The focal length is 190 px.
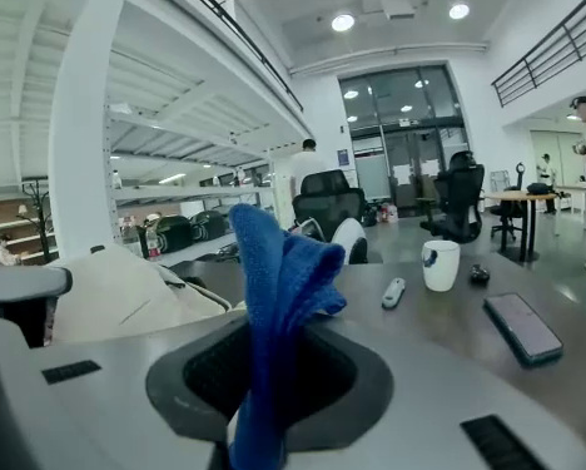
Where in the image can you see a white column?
[87, 133]

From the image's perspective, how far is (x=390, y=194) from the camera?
4944mm

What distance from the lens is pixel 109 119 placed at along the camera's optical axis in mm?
563

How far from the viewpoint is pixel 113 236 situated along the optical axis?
23.45 inches

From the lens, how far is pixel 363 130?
477.0 cm

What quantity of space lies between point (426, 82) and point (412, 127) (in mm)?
1539

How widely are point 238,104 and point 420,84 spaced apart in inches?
207.47

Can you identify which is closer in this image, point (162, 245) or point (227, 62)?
point (162, 245)

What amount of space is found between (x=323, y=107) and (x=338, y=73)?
114.2cm

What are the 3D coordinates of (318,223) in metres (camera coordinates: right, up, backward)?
(0.179, 0.077, -1.304)

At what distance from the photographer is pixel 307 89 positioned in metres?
4.666

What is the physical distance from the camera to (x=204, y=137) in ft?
4.035

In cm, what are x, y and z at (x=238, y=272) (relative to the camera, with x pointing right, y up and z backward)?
(-18.9, -13.5, -64.4)

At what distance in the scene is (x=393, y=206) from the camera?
4.710 m

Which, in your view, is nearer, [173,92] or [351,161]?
[173,92]

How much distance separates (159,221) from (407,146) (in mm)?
5862

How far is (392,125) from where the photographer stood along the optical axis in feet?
14.742

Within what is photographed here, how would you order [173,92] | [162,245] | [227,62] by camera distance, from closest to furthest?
[162,245]
[227,62]
[173,92]
